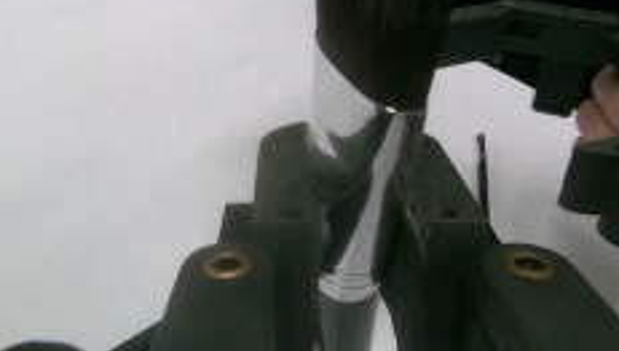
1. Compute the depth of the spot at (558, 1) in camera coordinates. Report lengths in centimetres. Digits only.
24.7
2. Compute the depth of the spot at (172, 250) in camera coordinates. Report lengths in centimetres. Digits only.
26.4
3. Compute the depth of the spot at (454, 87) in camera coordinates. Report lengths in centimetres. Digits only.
46.7
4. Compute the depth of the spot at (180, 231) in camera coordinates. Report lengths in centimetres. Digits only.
27.4
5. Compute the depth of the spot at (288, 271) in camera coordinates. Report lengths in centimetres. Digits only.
7.7
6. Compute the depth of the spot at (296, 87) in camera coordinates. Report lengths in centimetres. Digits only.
40.0
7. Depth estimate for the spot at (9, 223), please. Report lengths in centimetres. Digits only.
24.8
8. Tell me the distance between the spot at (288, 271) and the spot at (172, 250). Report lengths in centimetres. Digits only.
19.7
